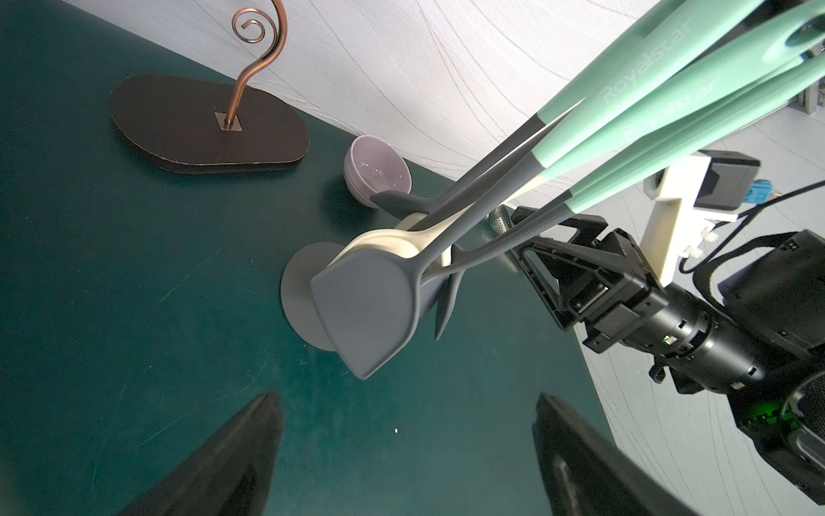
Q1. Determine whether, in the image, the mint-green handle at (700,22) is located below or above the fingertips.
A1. Above.

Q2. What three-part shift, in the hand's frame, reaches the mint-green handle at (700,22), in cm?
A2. Right by 9.6 cm, up by 10.7 cm, forward by 5.4 cm.

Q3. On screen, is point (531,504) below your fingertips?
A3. Yes.

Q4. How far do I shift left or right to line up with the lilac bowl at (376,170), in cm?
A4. Left by 5.2 cm.

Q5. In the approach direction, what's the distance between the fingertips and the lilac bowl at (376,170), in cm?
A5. 43.3 cm.

